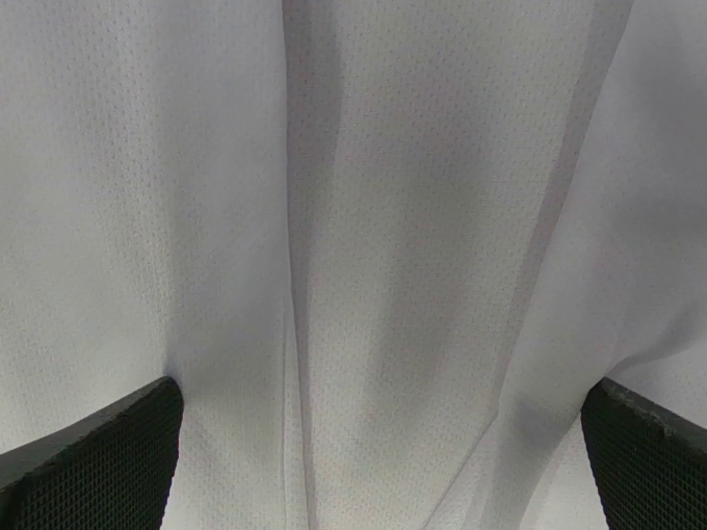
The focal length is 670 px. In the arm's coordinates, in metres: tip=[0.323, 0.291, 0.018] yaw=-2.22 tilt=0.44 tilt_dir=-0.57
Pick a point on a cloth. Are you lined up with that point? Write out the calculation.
Cloth: pixel (403, 219)
Spot straight below the gripper: (384, 387)
Error right in the picture ≈ 0.005 m
Error up in the picture ≈ 0.040 m
Picture right, in the arm's axes = (cos(yaw), sin(yaw)) = (cos(-2.22), sin(-2.22)) = (-0.605, -0.797)
Picture up, in the arm's axes = (-sin(yaw), cos(yaw)) = (0.797, -0.605)
Move = error right × picture right + error up × picture up = 0.005 × (-0.605, -0.797) + 0.040 × (0.797, -0.605) = (0.029, -0.028) m
New position = tip + move = (0.323, 0.291) + (0.029, -0.028) = (0.352, 0.263) m
Distance to move = √(0.029² + (-0.028)²) = 0.040 m
Lined up (within 0.02 m)? 0.040 ≥ 0.02, so no
